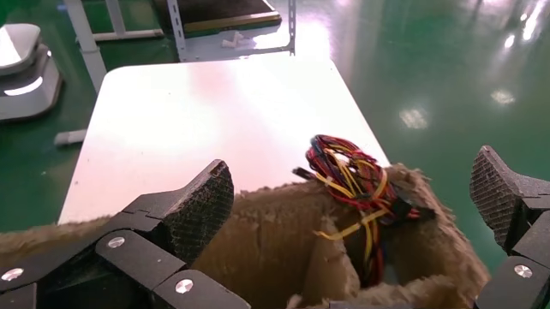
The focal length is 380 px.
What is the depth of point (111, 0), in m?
2.11
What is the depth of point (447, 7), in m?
3.14
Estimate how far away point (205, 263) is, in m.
0.31
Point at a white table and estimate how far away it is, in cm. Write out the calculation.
Location: (216, 121)
Endpoints: (81, 147), (353, 98)
Span in pixels = sqrt((353 - 81)**2 + (147 - 98)**2) = 276 px
Actual span ~ 57.5 cm
Depth = focal length * actual span / span in pixels = 380 * 57.5 / 276 = 79.2 cm
